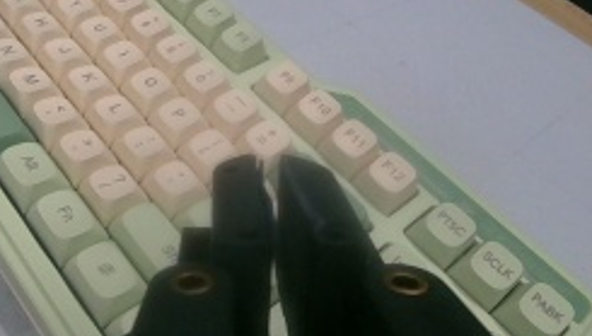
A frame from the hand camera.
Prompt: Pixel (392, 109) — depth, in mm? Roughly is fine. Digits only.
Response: 284

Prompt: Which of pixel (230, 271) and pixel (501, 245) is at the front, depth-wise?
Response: pixel (230, 271)

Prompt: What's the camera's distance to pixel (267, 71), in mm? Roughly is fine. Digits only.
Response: 226

